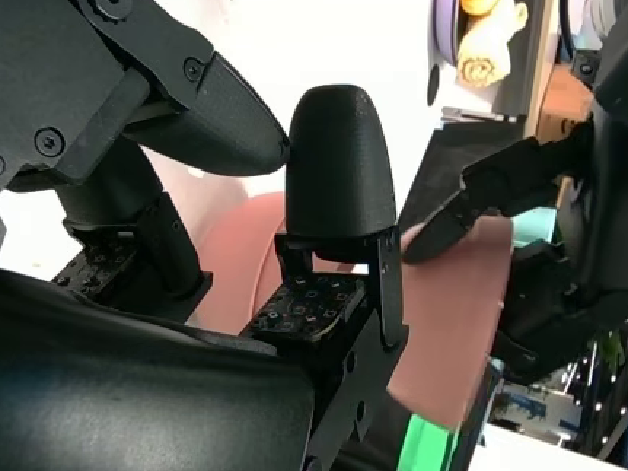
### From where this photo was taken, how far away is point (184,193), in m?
About 0.335m.

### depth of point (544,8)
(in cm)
Approximately 165.6cm.

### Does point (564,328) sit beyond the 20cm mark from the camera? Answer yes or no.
Yes.

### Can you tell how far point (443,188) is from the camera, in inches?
Estimated at 40.4in.

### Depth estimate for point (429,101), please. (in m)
0.817m from the camera.

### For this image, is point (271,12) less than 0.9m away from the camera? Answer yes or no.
Yes.

